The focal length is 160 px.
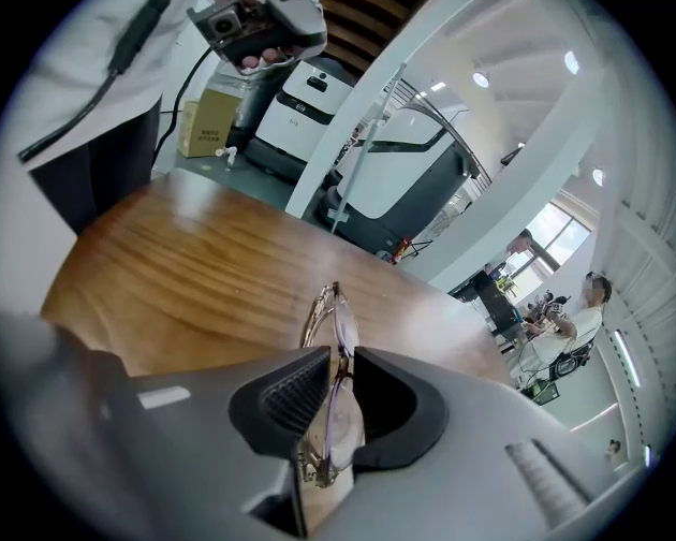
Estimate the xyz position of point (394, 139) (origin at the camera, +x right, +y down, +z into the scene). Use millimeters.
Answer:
(342, -803, 789)

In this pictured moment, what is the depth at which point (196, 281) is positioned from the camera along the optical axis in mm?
106

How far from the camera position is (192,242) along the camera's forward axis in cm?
12.2

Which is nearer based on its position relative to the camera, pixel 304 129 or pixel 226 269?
pixel 226 269

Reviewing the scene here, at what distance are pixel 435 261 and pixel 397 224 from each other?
0.375 meters

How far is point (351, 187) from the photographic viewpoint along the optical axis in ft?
2.479

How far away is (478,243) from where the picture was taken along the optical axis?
0.659 meters

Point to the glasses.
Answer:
[341, 317]

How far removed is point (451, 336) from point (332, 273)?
0.906 ft

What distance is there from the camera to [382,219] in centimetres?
107.1

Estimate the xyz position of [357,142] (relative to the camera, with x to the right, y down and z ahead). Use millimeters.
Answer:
(205, -1347, 1420)

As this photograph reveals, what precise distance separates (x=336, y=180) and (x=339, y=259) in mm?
1640

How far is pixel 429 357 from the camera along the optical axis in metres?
0.195

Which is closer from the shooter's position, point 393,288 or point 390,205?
point 393,288

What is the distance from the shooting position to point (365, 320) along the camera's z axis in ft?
0.588

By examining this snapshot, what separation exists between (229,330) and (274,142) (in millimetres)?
1542

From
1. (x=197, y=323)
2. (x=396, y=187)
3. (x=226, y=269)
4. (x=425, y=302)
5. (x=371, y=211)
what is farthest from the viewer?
(x=371, y=211)

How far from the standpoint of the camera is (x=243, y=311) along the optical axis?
11.5 centimetres
